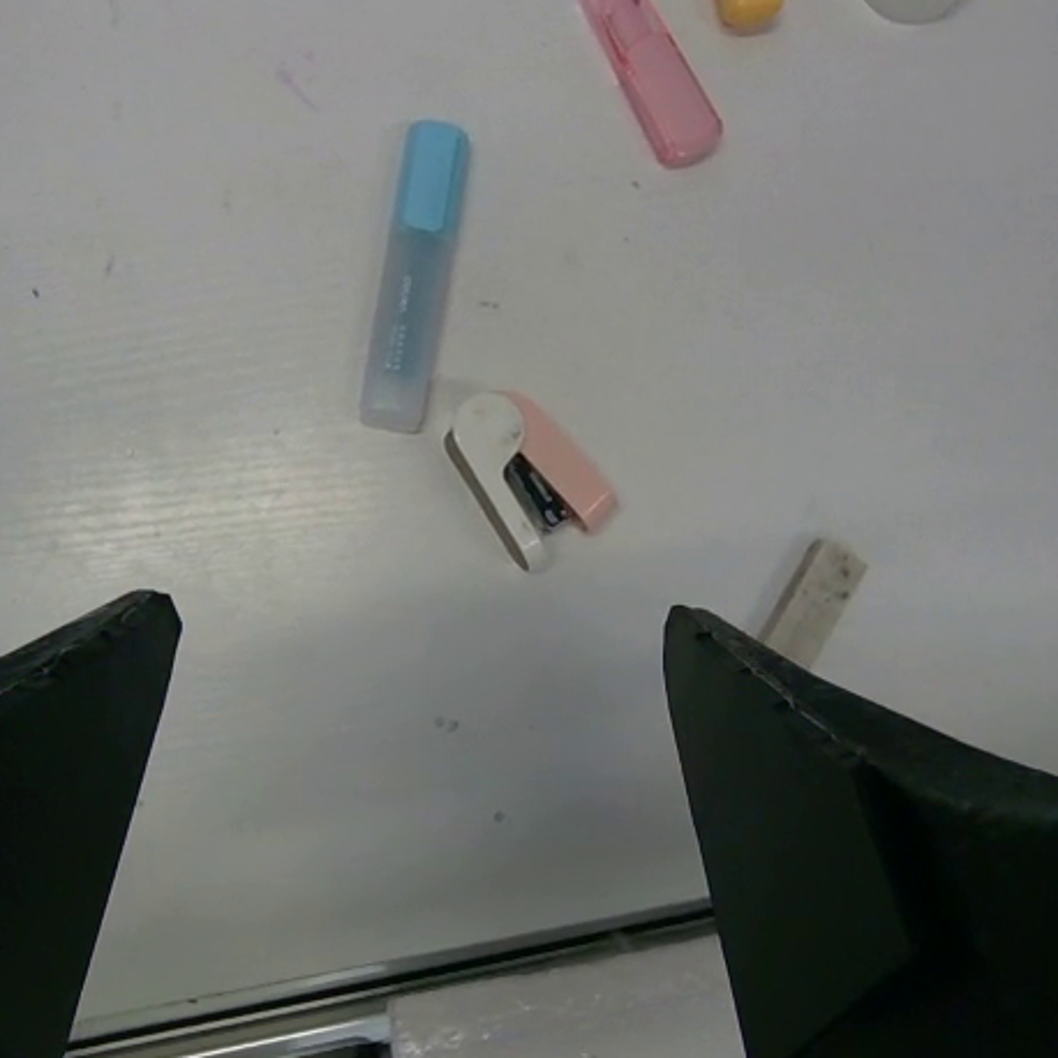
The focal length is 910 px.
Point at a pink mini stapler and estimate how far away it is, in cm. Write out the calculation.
Position in the image: (534, 481)
Endpoints: (474, 399), (562, 523)
Span in the image = √((562 - 474)² + (523 - 399)²) = 152 px
Real span ≈ 5.5 cm
Depth = focal length · real span / span in the image = 910 · 5.5 / 152 = 32.9 cm
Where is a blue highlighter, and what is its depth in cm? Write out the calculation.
Position in the image: (437, 146)
Endpoints: (389, 430), (442, 123)
Span in the image = √((442 - 389)² + (430 - 123)²) = 312 px
Real span ≈ 11.5 cm
Depth = focal length · real span / span in the image = 910 · 11.5 / 312 = 33.5 cm
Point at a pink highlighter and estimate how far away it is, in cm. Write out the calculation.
Position in the image: (668, 100)
Endpoints: (616, 77), (678, 46)
Span in the image = √((678 - 616)² + (77 - 46)²) = 69 px
Real span ≈ 2.7 cm
Depth = focal length · real span / span in the image = 910 · 2.7 / 69 = 35.6 cm
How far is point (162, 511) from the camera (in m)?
0.333
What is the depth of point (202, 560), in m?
0.333
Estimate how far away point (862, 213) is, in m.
0.366
